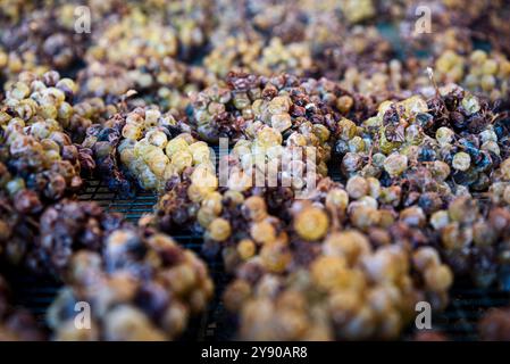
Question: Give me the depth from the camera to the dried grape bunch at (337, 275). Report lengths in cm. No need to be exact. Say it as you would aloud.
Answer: twenty-nine centimetres

